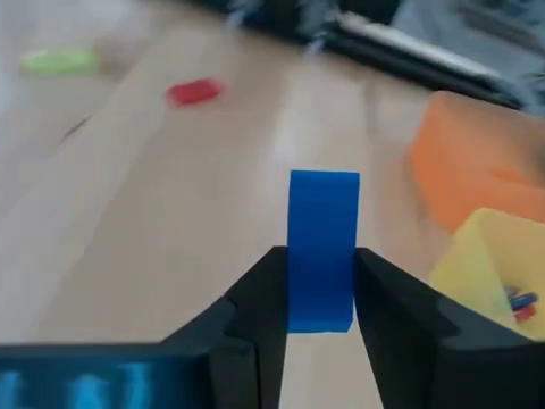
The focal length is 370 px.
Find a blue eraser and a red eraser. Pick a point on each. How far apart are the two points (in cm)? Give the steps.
Blue eraser: at (324, 191), depth ≈ 10.3 cm
Red eraser: at (191, 92), depth ≈ 33.6 cm
Gap in the image plane ≈ 14.1 cm
Depth gap = 33.6 - 10.3 = 23.3 cm
Total distance = √(gap in the image plane² + depth gap²) = √(14.1² + 23.3²) = 27.2 cm
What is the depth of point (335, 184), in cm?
10.3
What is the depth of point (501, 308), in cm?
19.9
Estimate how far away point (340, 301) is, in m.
0.103
